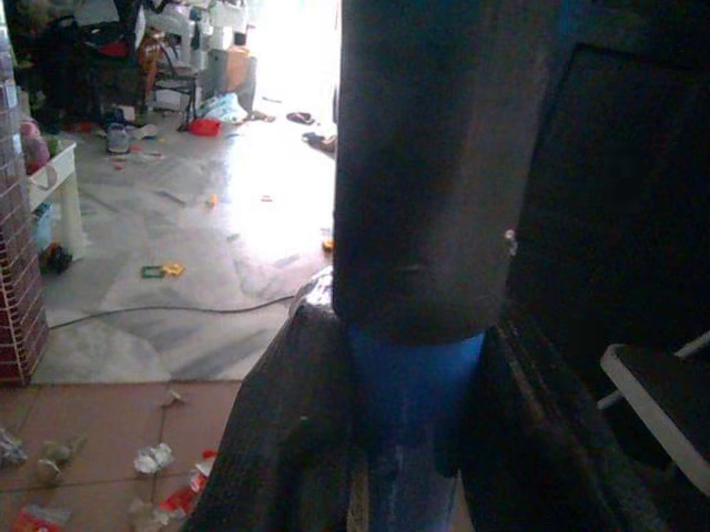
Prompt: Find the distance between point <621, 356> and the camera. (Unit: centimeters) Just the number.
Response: 93

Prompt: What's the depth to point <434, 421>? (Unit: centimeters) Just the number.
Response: 7

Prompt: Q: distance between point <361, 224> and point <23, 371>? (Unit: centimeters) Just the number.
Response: 122

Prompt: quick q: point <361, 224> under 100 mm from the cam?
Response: yes

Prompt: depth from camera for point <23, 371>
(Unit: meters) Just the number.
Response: 0.99

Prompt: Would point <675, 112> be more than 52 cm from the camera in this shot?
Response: yes

